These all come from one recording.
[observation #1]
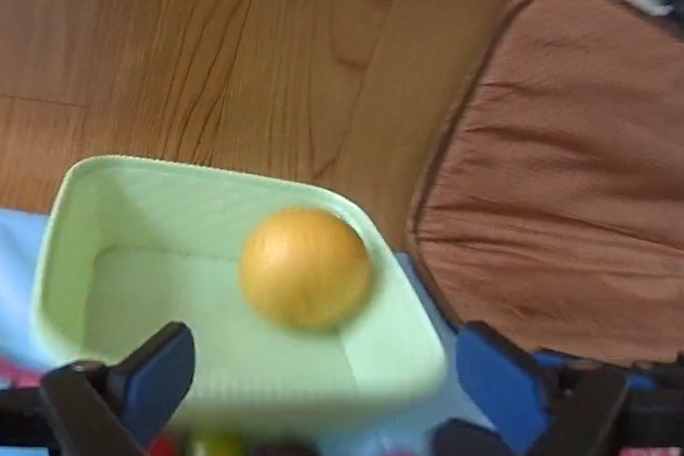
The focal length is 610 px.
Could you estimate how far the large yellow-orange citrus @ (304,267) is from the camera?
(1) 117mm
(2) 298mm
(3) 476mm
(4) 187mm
(2)
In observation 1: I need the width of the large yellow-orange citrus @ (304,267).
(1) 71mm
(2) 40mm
(1)
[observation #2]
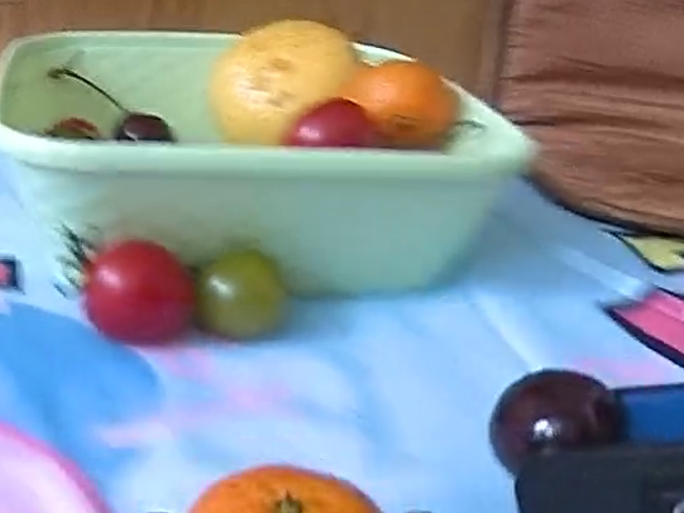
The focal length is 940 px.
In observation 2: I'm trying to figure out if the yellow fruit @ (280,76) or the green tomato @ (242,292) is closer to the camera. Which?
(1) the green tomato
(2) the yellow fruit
(1)
